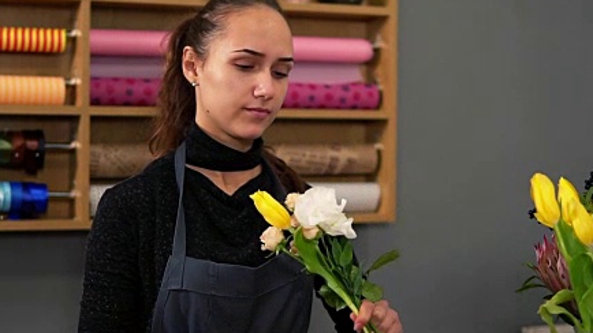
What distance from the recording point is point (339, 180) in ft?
10.9

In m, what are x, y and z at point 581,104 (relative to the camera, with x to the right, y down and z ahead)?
(0.88, -0.19, 3.63)

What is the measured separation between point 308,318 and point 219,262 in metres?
0.24

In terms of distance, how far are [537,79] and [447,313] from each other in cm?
76

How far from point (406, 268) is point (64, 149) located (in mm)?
1065

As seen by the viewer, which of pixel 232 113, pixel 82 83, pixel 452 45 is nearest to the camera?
pixel 232 113

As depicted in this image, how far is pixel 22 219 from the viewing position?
114 inches

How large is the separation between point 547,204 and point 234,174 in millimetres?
897

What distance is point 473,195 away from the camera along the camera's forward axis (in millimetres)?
3489

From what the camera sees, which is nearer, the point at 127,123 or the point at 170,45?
the point at 170,45

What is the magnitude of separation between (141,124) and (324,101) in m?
0.50

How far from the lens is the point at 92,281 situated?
6.28ft

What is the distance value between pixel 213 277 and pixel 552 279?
63 centimetres

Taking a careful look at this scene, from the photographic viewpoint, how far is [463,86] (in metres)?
3.48

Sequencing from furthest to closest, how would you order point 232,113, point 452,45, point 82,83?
point 452,45 > point 82,83 > point 232,113

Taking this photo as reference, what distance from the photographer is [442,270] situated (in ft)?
11.3

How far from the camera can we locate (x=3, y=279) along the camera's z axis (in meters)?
2.99

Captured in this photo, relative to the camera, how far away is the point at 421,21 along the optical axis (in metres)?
3.43

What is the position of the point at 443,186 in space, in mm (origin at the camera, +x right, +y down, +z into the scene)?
(433, 59, 3451)

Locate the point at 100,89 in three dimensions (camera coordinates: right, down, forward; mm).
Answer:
(-500, -197, 2953)

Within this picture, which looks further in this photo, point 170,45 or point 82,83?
point 82,83

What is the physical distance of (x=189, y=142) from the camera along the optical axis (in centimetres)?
210
